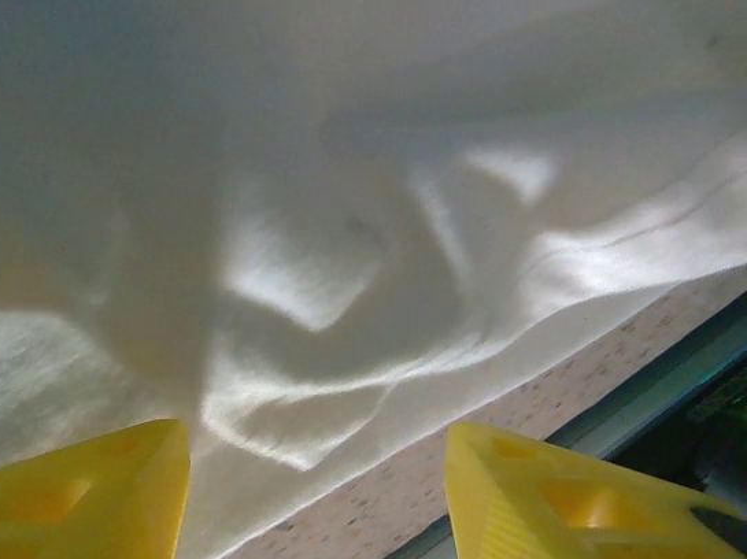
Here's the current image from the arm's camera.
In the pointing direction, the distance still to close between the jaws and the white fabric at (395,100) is 2.3 cm.
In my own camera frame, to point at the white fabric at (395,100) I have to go up.
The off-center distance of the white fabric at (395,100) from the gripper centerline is 1.3 cm to the right.
